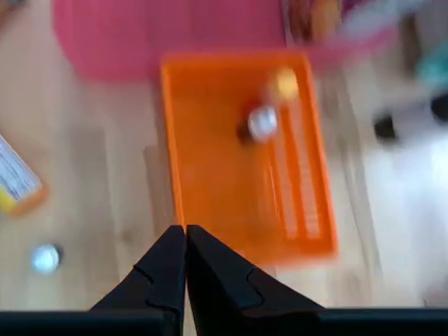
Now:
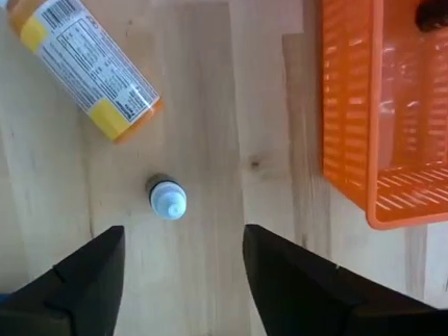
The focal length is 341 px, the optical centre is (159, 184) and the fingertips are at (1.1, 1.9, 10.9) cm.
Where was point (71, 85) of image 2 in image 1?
out of view
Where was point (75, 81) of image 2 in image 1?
out of view
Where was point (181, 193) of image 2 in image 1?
[66, 256]
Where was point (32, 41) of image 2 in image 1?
out of view
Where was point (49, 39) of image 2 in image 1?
out of view
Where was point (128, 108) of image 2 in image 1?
[15, 191]
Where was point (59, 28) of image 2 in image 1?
out of view
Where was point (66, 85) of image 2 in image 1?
out of view
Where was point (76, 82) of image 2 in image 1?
out of view
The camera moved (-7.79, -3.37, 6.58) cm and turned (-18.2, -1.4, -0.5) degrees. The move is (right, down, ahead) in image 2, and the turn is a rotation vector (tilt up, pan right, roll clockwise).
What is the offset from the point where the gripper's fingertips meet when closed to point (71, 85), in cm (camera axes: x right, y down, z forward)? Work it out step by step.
Same point in image 1: out of view, so can't triangulate
Depth ~ 15.8 cm
Right of the camera = (x - centre x) * depth / focal length = (71 - 159) * 15.8 / 341 = -4.1 cm
Down from the camera = (y - centre y) * depth / focal length = (85 - 184) * 15.8 / 341 = -4.6 cm
Offset = (right, down, depth) - fingertips = (-4.1, -4.6, 15.8) - (1.1, 1.9, 10.9) = (-5.2, -6.5, 4.9) cm
Would the fingertips close on that exact spot? no
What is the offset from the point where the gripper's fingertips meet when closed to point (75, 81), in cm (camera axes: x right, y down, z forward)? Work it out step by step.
Same point in image 1: out of view, so can't triangulate
Depth ~ 15.6 cm
Right of the camera = (x - centre x) * depth / focal length = (75 - 159) * 15.6 / 341 = -3.8 cm
Down from the camera = (y - centre y) * depth / focal length = (81 - 184) * 15.6 / 341 = -4.7 cm
Offset = (right, down, depth) - fingertips = (-3.8, -4.7, 15.6) - (1.1, 1.9, 10.9) = (-4.9, -6.6, 4.7) cm
Would the fingertips close on that exact spot? no
